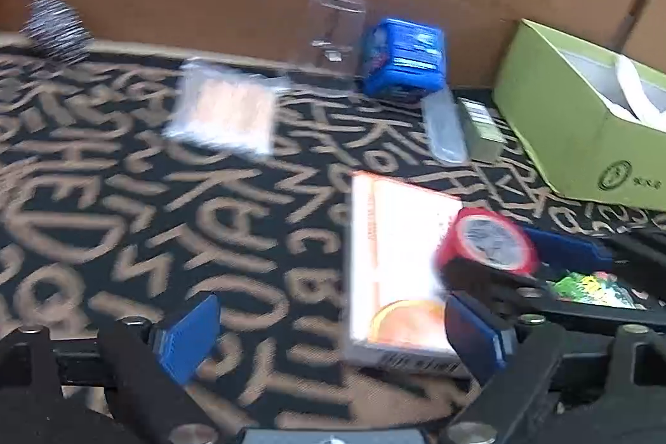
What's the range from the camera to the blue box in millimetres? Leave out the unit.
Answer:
361
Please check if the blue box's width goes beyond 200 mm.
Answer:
No
